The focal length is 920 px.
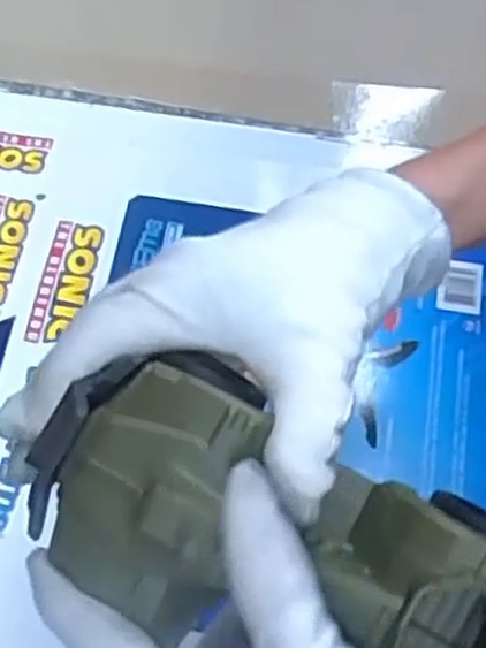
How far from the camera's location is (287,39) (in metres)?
1.381

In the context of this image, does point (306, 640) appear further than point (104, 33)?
No

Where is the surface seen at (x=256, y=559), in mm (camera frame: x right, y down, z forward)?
(4, 66, 267)

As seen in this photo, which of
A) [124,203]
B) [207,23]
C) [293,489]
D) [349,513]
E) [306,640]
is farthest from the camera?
[207,23]

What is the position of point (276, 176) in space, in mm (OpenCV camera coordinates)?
(23, -100, 613)

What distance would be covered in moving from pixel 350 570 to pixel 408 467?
0.796ft

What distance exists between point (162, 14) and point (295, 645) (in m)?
1.215

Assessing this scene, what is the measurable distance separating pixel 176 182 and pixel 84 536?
34.5 centimetres

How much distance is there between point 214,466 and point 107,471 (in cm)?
3.6

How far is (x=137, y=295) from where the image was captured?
325 mm

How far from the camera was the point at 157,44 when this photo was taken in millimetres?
1374

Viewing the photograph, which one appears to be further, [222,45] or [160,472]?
[222,45]

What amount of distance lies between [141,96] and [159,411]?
0.386 meters

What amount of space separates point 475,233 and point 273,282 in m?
0.092

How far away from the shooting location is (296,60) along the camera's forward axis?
4.641 ft

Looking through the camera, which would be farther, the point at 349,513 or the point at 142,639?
the point at 349,513

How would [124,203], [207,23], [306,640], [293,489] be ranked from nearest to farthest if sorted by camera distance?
[306,640]
[293,489]
[124,203]
[207,23]

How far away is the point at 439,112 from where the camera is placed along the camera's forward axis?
0.628 m

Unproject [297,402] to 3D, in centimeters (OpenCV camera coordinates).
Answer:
(1.8, 2.5, 30.0)

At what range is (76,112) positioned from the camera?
2.066 ft

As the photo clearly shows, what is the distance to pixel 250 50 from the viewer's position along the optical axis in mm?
1392

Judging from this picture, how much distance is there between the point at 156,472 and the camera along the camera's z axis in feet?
0.973

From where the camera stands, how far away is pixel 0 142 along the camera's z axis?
623mm
